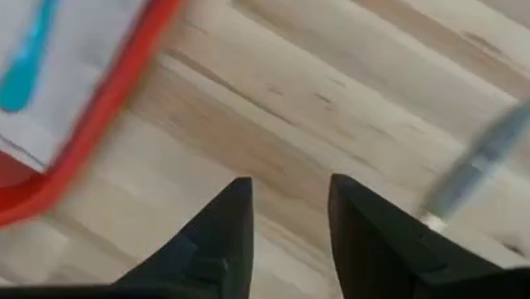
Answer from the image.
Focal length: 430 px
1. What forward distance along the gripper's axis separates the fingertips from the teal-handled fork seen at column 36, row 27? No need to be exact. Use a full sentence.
The axial distance from the jaws to the teal-handled fork seen at column 36, row 27 is 170 millimetres.
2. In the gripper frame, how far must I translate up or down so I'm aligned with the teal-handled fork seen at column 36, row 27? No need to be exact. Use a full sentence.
In tool coordinates, the vertical delta from the gripper's pointing axis to the teal-handled fork seen at column 36, row 27 is 16 millimetres up.
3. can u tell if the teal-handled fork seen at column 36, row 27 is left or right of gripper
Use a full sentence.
From the hand's current position, the teal-handled fork seen at column 36, row 27 is to the left.
